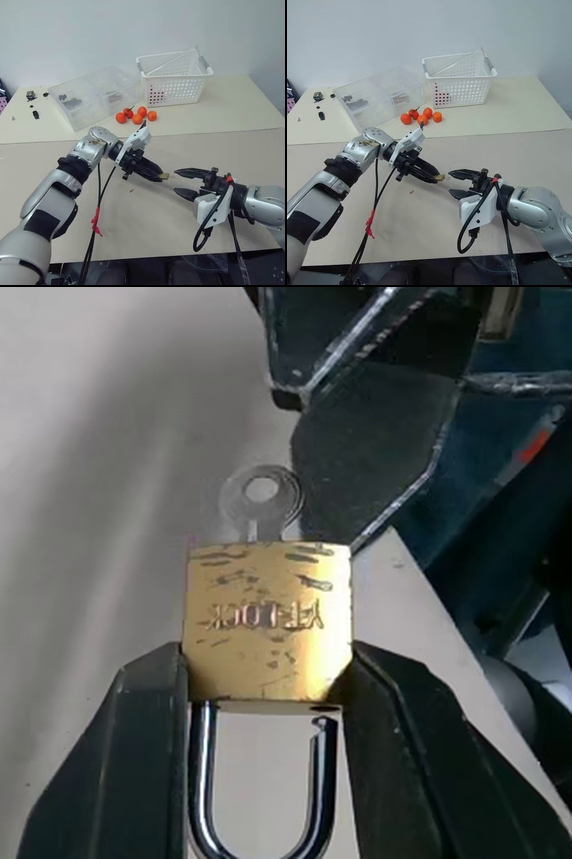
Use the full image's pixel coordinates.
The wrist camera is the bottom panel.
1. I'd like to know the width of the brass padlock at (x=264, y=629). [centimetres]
2 centimetres
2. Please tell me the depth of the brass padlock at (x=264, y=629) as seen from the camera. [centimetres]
9 centimetres
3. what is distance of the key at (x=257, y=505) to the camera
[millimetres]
106 millimetres
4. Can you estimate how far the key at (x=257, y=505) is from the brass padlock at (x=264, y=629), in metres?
0.02 metres
